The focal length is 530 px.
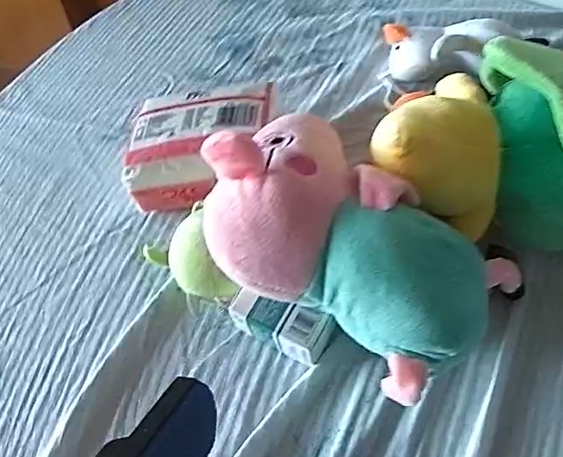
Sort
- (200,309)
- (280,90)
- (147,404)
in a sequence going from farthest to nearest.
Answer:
(280,90) → (200,309) → (147,404)

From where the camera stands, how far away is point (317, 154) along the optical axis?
31.1 cm

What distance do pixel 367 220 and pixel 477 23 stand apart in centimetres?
25.2

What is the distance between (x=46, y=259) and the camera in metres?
0.422

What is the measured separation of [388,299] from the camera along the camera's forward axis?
0.885 feet

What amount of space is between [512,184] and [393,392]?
0.151 metres

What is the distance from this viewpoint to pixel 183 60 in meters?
0.527

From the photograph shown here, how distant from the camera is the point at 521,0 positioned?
0.527 metres

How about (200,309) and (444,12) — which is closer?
(200,309)

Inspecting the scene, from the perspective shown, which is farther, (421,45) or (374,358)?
(421,45)

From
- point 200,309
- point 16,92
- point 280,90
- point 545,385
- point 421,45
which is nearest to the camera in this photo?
point 545,385

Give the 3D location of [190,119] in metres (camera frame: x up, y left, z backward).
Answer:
(0.080, 0.071, -0.392)

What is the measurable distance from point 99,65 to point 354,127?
0.302m

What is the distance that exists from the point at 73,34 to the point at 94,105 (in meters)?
0.154

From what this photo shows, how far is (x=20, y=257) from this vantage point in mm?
429

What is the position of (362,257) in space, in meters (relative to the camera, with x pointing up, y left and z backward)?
(-0.015, -0.042, -0.277)

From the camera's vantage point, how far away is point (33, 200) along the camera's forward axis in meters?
0.459

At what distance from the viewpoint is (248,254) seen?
0.949 feet

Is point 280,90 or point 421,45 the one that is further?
point 280,90

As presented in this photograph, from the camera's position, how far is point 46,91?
0.541 m

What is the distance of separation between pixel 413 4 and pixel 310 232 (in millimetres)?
371

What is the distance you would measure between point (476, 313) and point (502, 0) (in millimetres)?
421

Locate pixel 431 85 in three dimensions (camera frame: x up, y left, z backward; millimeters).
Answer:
(132, -134, -462)
